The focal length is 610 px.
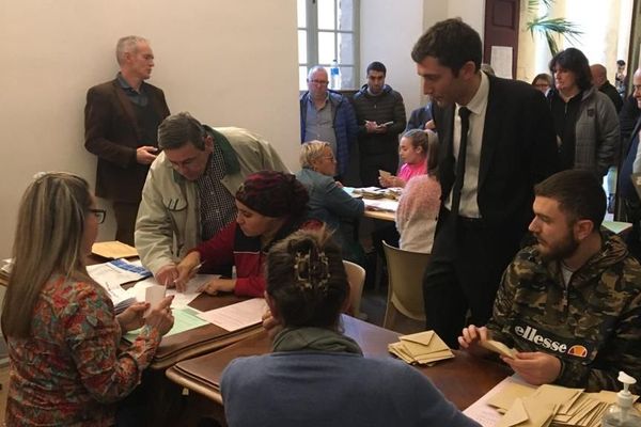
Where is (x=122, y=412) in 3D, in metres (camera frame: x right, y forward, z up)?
(-0.57, 1.77, -0.58)

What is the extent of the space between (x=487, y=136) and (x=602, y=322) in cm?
80

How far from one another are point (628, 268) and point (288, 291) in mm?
888

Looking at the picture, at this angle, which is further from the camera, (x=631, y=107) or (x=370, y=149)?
(x=370, y=149)

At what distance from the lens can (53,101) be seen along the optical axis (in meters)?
3.72

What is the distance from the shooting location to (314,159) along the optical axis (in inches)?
146

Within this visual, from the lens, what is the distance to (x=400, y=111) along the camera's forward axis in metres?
5.86

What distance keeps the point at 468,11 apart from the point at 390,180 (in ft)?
9.43

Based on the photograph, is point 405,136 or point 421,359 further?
point 405,136

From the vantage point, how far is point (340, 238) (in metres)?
3.56

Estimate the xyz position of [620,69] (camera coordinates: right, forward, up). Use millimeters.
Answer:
(3862, 7875, 1852)

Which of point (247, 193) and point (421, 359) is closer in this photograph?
point (421, 359)

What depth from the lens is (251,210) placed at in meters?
2.15

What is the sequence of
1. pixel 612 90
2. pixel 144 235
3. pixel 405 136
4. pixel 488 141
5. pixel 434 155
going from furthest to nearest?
pixel 612 90 > pixel 405 136 > pixel 434 155 > pixel 144 235 > pixel 488 141

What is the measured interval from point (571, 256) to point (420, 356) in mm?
465

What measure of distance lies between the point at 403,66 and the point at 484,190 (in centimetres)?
451

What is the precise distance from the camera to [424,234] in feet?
10.7

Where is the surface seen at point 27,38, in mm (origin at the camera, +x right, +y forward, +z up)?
(-1711, 3564, 1019)

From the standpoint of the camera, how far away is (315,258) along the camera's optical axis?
1.18 m

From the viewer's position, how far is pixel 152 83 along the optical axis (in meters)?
4.19

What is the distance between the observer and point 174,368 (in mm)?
1641

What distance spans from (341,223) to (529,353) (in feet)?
7.96

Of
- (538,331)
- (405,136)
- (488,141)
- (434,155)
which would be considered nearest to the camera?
(538,331)
